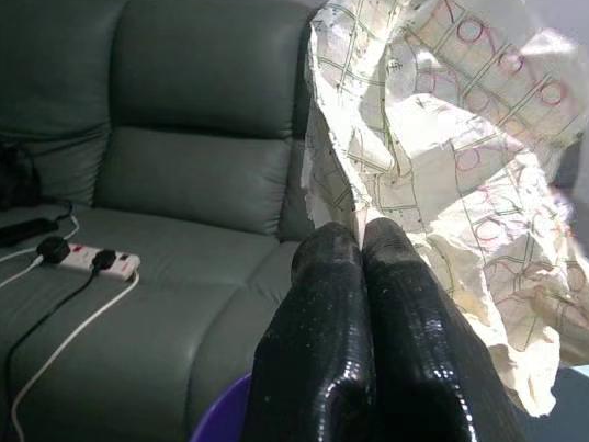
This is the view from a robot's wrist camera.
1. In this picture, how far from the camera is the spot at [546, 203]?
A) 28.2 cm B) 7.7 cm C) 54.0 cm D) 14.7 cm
D)
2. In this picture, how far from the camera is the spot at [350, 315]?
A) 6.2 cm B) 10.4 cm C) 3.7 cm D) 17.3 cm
A)
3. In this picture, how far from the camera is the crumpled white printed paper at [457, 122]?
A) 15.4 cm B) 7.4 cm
A)
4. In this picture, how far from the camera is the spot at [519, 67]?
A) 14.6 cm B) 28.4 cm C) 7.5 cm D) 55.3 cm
A)
